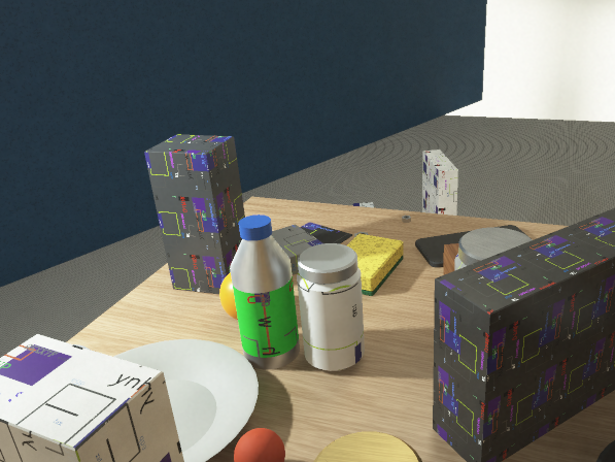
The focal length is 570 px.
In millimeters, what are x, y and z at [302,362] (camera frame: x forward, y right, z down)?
(585, -5, 133)

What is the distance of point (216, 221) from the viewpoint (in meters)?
0.671

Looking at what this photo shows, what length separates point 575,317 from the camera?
1.397 ft

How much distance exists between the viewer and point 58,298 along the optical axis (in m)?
2.639

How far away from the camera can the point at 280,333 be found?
1.855 ft

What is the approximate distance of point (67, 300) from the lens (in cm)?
261.5

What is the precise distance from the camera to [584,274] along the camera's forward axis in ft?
1.351

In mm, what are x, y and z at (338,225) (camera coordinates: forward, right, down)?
(871, 48, -9)

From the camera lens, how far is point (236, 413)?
0.508m

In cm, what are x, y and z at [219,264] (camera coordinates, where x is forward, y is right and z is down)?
(69.7, -10.4, 4.0)

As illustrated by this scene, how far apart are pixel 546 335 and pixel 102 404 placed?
0.999 ft

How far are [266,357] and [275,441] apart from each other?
0.132 metres

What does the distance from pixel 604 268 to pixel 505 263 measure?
0.251 ft

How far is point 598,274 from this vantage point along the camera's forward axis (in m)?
0.421

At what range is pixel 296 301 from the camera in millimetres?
688
